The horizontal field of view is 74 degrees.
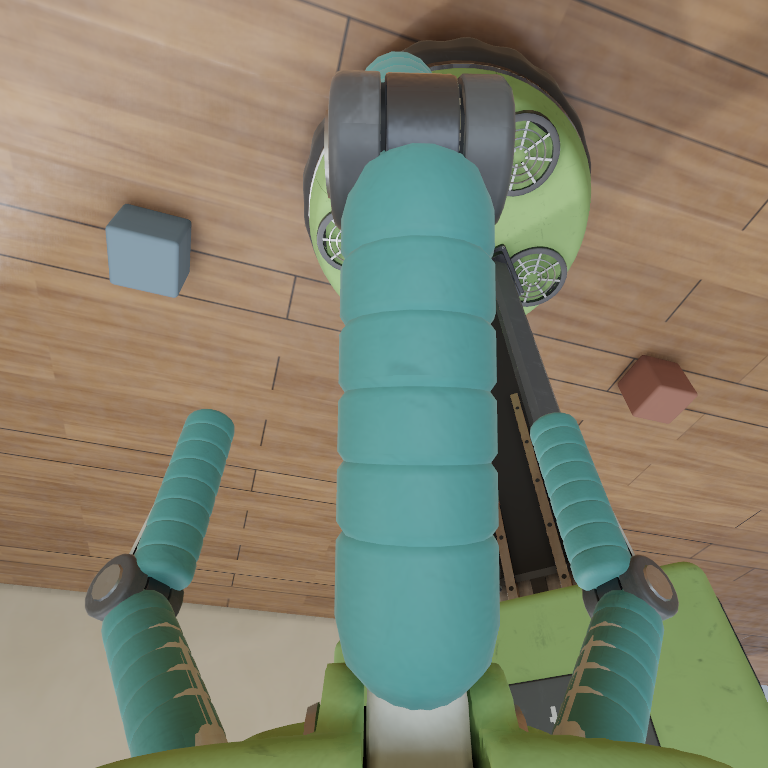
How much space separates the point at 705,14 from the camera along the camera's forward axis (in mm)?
922

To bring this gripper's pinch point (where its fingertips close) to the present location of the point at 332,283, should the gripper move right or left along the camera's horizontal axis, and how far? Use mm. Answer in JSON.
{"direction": "left", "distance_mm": 106}

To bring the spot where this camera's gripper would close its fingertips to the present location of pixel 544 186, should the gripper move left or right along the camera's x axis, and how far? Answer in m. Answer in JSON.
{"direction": "right", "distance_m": 0.281}

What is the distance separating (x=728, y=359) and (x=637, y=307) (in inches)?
15.12

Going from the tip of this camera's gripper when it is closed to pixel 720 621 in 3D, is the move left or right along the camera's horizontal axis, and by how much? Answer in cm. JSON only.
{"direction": "right", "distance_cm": 19.4}

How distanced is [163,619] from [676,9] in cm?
122.8

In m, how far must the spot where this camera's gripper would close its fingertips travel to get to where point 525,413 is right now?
0.596

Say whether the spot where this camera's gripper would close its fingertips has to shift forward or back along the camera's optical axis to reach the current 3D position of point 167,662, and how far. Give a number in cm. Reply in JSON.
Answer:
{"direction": "back", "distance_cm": 3.8}

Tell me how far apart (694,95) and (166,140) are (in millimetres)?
1074

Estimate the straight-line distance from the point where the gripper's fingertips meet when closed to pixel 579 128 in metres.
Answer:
0.985

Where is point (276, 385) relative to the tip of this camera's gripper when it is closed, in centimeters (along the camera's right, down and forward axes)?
(-32.8, 1.4, 142.1)

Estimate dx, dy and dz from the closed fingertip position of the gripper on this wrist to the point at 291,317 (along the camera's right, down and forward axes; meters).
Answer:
(-0.251, -0.170, 1.246)

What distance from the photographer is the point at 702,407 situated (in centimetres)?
164.2

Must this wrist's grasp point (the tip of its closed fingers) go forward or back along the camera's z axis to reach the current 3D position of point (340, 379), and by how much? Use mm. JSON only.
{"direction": "back", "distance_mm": 87}

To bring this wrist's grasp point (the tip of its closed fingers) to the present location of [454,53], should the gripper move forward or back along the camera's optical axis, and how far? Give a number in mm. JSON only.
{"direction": "forward", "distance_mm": 716}

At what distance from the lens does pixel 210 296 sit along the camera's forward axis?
4.352 feet

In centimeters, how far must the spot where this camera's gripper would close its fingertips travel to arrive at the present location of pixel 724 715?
28.8

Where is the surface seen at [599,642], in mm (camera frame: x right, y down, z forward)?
(42, 51, 100)

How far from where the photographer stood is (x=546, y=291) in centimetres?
104.9

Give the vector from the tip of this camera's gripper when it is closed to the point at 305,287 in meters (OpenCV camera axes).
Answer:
(-0.203, -0.239, 1.180)
